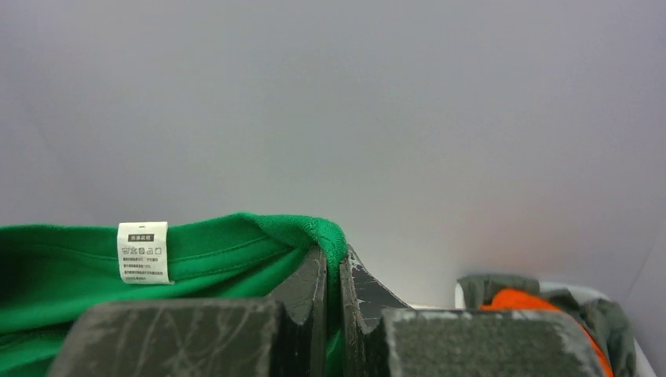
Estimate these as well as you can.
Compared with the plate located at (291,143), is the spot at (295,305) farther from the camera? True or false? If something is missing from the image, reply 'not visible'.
not visible

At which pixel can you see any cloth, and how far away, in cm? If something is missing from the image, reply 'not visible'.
(78,275), 16.8 cm

